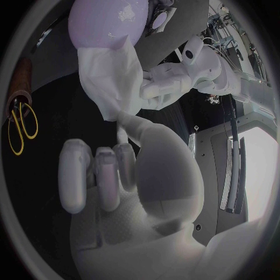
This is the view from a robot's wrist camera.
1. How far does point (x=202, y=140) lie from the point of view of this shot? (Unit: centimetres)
193.6cm
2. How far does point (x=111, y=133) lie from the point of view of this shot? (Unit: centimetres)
62.6cm
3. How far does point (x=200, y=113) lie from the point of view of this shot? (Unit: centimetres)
211.2cm
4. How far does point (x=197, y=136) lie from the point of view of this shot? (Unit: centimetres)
222.5cm
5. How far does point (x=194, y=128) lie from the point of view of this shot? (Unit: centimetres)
242.2cm
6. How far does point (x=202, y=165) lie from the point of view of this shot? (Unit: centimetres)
137.3cm
